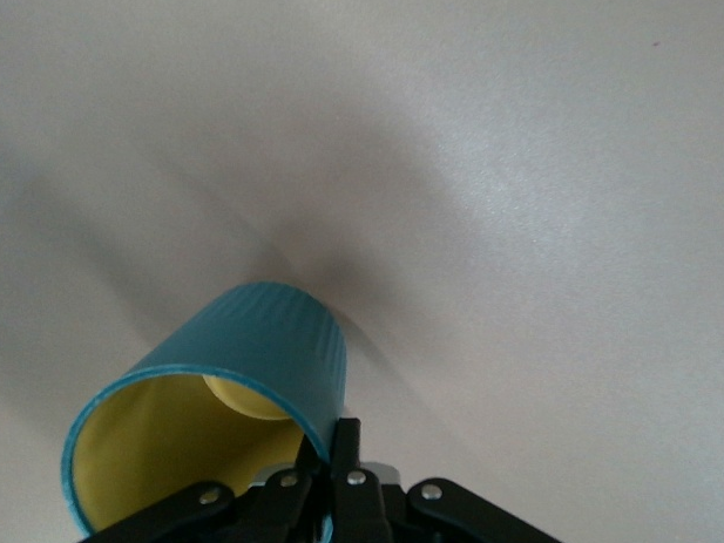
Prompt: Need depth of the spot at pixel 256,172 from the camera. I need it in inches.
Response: The spot at pixel 256,172 sits about 8.5in away.

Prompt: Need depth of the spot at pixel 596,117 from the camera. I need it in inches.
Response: The spot at pixel 596,117 sits about 7.8in away.

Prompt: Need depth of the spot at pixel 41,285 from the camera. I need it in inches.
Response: The spot at pixel 41,285 sits about 9.4in away.

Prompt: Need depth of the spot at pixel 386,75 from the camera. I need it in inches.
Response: The spot at pixel 386,75 sits about 7.9in away.

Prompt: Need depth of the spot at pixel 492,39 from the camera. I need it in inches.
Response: The spot at pixel 492,39 sits about 7.6in away.

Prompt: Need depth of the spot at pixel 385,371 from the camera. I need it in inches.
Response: The spot at pixel 385,371 sits about 9.3in away.

